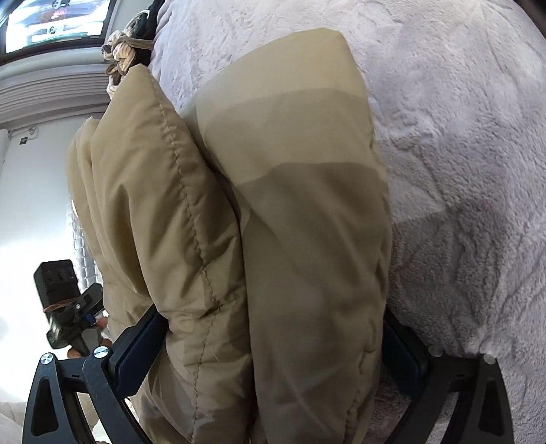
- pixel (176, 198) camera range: 8cm
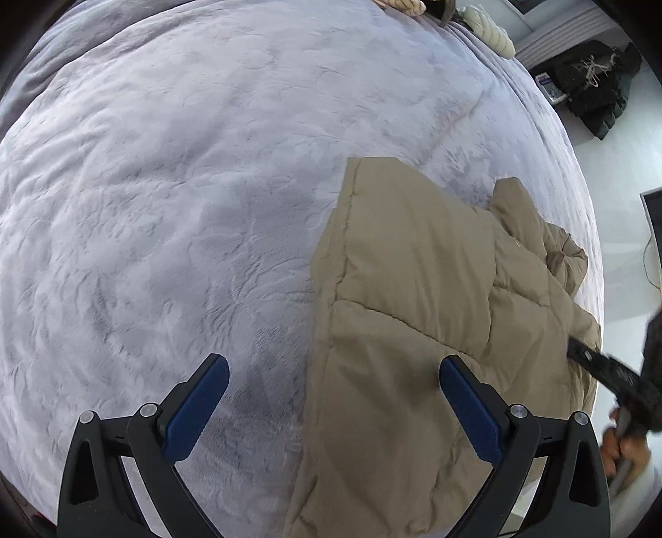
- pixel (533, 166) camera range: 35cm
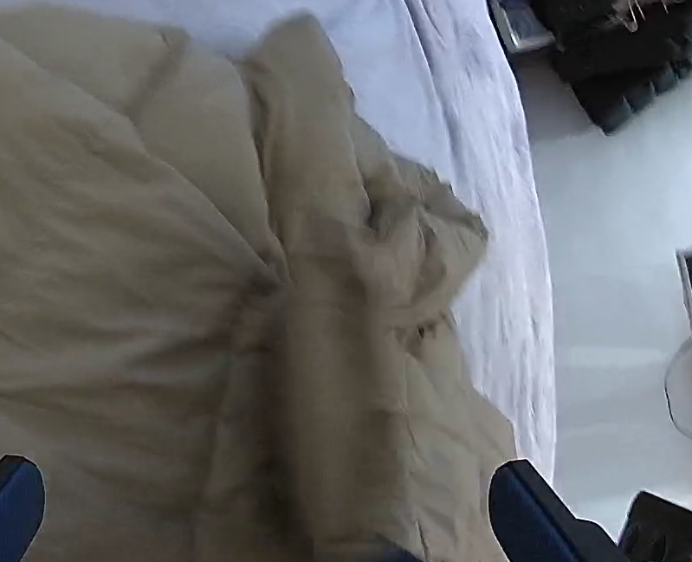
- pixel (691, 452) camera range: 119cm
